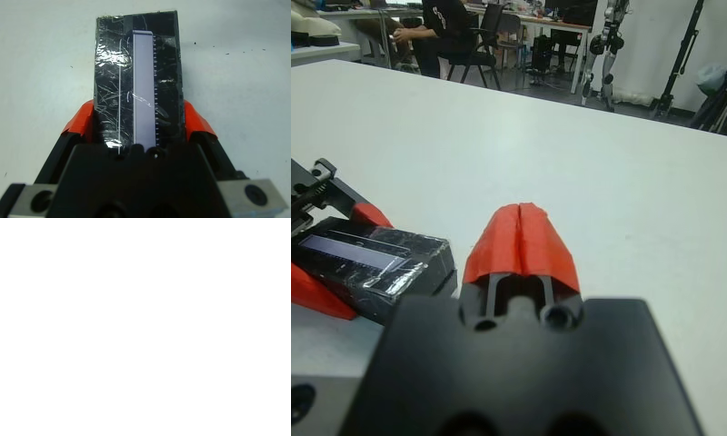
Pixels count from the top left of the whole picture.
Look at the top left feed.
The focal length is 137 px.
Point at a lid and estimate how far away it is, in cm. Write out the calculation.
Pixel: (136, 77)
Opposite edges: (95, 85), (181, 78)
Apparent size = sqrt((181 - 95)^2 + (85 - 78)^2) = 86 px
Physical size ≈ 6.2 cm
Distance from the camera = focal length * physical size / apparent size = 137 * 6.2 / 86 = 9.9 cm
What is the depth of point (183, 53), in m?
0.13
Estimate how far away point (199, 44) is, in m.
0.13
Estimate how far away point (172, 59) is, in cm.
9.8
